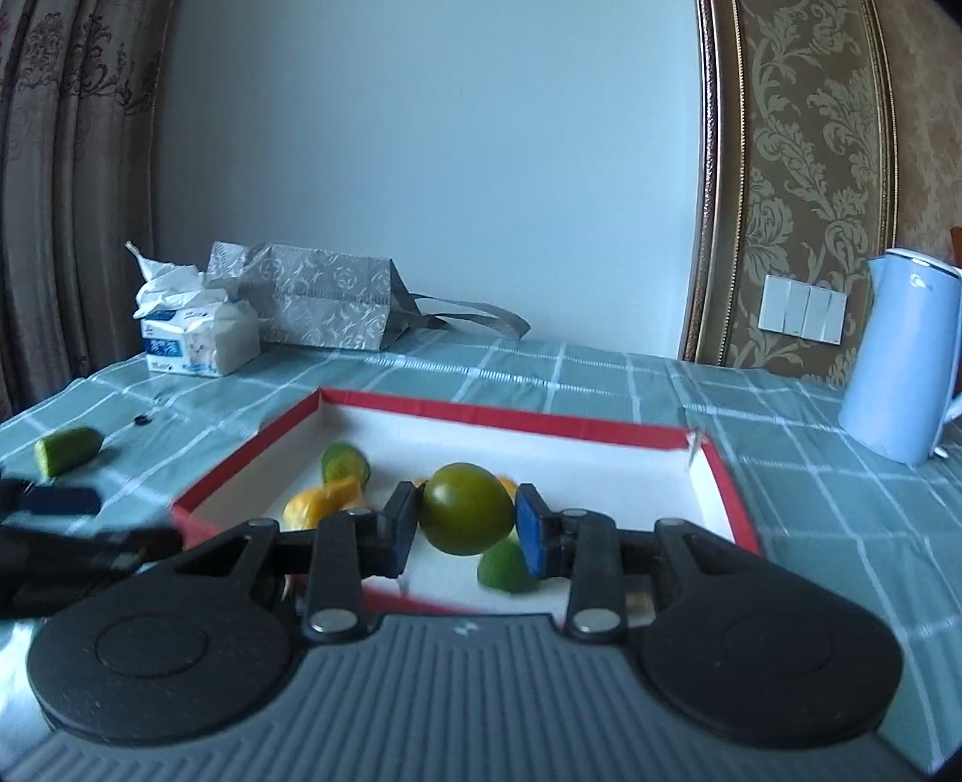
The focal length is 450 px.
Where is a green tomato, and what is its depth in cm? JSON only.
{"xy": [466, 508], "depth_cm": 13.3}
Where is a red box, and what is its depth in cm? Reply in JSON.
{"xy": [511, 418], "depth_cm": 34.6}
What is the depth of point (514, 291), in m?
0.78
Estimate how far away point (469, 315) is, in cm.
67.5
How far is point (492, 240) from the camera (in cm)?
76.4
